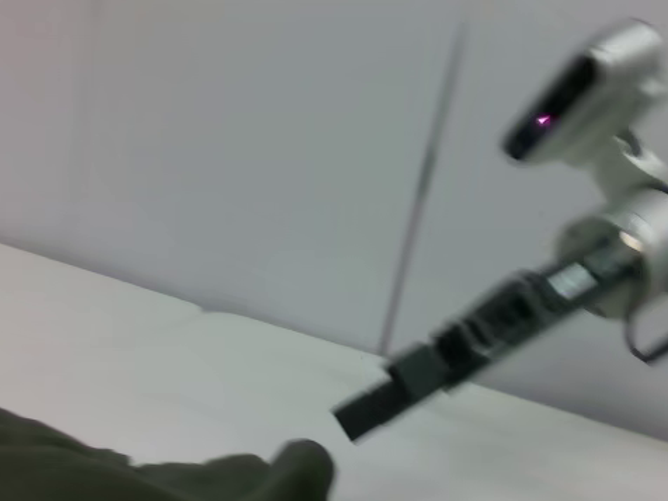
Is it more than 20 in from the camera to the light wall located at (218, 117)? Yes.
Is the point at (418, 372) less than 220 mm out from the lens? No.
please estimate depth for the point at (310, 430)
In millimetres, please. Around 602 mm.
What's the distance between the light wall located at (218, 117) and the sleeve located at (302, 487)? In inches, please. Around 19.2 in.
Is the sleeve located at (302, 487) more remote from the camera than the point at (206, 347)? No.
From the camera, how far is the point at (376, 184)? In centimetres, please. Around 81.2 cm.
